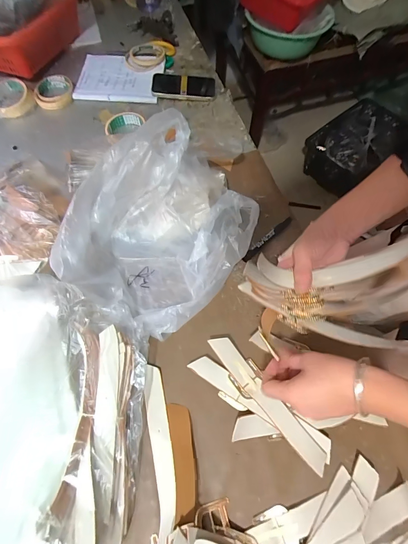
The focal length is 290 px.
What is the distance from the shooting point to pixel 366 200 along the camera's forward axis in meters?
0.36

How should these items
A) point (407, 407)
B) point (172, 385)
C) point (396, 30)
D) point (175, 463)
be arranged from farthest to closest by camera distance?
point (396, 30) → point (172, 385) → point (175, 463) → point (407, 407)

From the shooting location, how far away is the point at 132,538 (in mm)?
380

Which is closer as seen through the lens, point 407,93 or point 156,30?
point 156,30

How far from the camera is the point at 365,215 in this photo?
0.37 metres

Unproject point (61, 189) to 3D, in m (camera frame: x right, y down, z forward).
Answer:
(-0.288, -0.167, 0.591)

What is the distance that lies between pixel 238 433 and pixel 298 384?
133 millimetres

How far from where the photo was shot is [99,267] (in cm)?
50.6

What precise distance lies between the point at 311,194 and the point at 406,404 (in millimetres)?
1302

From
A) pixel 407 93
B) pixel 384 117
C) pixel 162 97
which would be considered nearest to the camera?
pixel 162 97

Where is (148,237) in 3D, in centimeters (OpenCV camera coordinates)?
(-9.9, -6.1, 52.3)

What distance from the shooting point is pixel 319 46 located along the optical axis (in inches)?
44.51

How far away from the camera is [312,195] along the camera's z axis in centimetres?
142.8

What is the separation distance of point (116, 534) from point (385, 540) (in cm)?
34.6

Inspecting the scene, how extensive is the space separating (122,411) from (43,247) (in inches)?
12.02

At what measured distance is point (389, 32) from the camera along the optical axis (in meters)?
1.17

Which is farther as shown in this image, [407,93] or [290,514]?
[407,93]

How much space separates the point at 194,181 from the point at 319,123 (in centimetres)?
148.6

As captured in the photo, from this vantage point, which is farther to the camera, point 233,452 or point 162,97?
point 162,97

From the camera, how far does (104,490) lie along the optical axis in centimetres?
37.3

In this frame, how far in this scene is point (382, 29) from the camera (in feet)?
3.77

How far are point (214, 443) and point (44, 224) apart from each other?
0.46m

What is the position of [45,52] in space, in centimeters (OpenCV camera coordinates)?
(-39.7, -54.8, 73.0)
